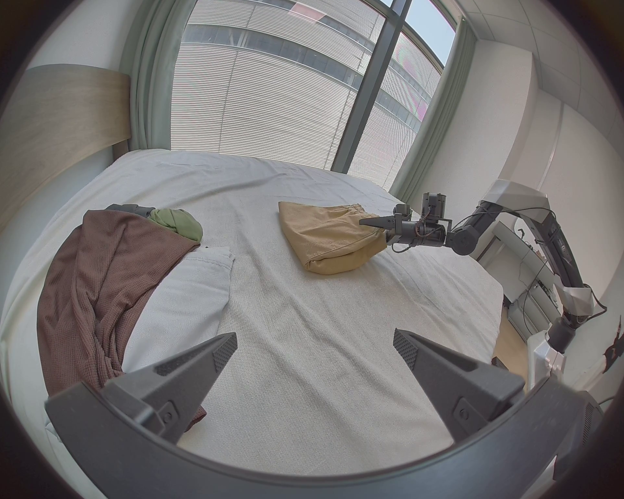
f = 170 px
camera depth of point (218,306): 21.1cm
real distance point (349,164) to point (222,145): 104.6cm
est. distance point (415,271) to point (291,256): 37.5cm
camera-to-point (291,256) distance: 36.0cm
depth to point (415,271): 46.2cm
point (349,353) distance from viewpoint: 22.9cm
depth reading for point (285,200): 56.3cm
